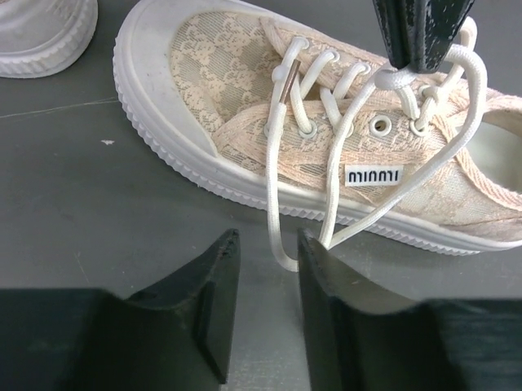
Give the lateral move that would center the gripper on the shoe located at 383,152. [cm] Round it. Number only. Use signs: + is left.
-5

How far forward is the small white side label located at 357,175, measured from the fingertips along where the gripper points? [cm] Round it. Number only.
2

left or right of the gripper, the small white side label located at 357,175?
right

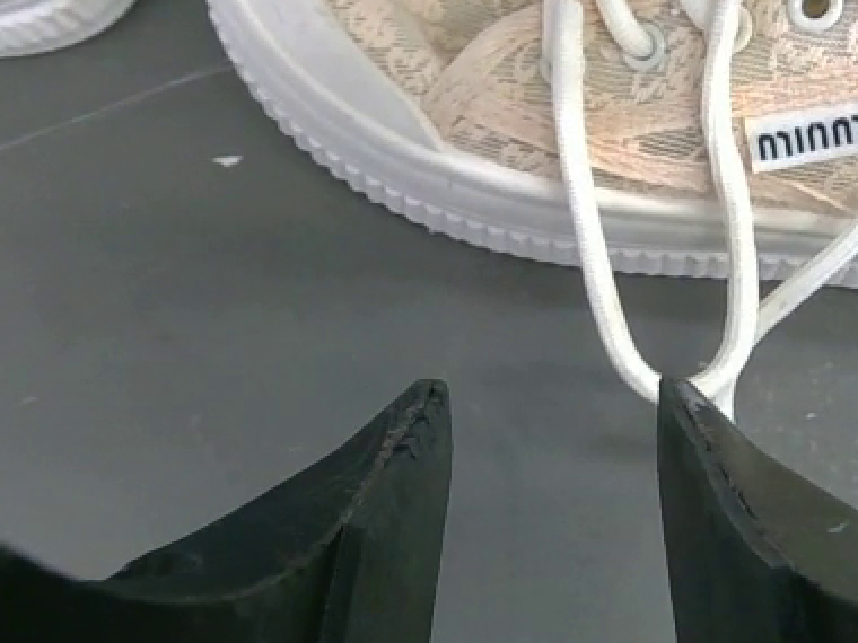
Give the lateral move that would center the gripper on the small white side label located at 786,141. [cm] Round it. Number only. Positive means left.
-4

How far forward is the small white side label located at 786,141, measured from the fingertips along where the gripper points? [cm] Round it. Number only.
4

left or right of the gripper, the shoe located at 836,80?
right

